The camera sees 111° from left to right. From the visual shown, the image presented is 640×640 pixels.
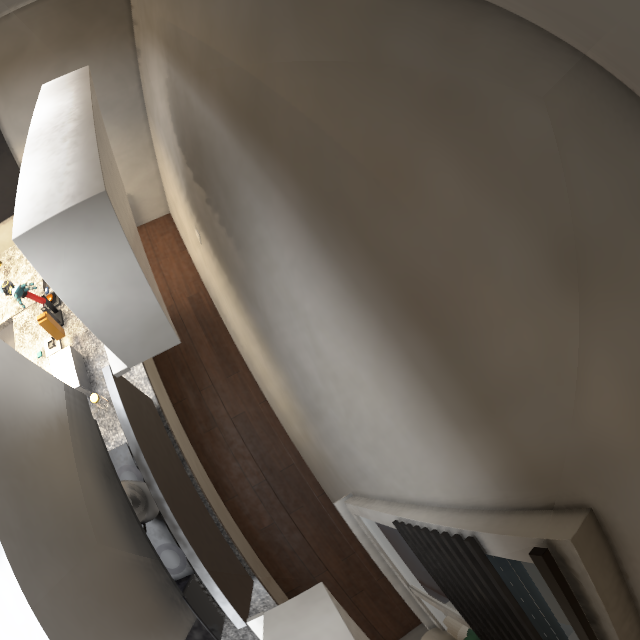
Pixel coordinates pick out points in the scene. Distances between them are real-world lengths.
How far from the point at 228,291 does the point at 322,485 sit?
1.58 m

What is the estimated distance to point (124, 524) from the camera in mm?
754

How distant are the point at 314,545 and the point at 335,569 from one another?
0.896 feet

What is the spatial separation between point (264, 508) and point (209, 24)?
2.79 metres

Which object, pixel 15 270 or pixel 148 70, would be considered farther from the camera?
pixel 15 270

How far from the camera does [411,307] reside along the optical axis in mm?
491

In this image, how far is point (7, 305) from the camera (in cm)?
170.0

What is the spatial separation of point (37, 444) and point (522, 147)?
1028 millimetres

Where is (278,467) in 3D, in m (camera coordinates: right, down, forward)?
(-0.327, 1.163, 2.411)

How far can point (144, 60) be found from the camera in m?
1.55

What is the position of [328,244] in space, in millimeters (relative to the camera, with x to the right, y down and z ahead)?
(16, -147, 629)

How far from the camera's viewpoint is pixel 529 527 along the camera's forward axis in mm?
361

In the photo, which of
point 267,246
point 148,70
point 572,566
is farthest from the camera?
point 148,70

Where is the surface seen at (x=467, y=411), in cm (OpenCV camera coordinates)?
(23.2, 14.4, 47.0)

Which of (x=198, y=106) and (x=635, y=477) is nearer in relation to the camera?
(x=635, y=477)

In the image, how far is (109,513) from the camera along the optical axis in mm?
710

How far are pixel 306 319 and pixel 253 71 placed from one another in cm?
65.5

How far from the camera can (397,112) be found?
1.089 ft

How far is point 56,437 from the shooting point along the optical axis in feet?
2.16

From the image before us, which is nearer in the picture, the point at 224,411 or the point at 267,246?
the point at 267,246

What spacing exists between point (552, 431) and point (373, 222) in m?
0.39

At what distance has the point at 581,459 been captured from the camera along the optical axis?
29.1 centimetres

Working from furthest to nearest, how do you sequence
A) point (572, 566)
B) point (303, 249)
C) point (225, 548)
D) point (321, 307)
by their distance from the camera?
point (225, 548) > point (321, 307) > point (303, 249) > point (572, 566)
